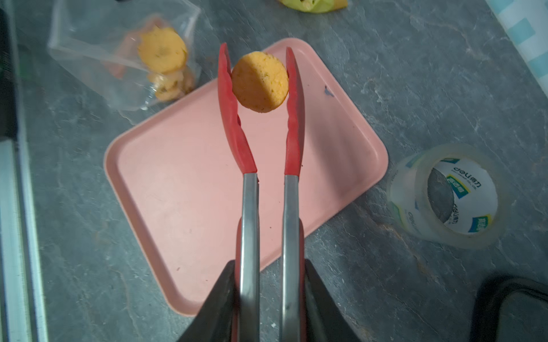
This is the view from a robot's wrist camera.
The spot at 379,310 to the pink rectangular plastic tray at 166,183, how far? ~0.291 meters
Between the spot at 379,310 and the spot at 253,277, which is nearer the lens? The spot at 253,277
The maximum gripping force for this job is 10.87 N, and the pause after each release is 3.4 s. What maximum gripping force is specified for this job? 10.87 N
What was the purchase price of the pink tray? The photo cannot show its price.
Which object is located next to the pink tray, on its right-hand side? A roll of clear tape is next to the pink tray on its right-hand side.
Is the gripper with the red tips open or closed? The gripper is closed around an item held between its tips.
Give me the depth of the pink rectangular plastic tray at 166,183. ~0.238 meters
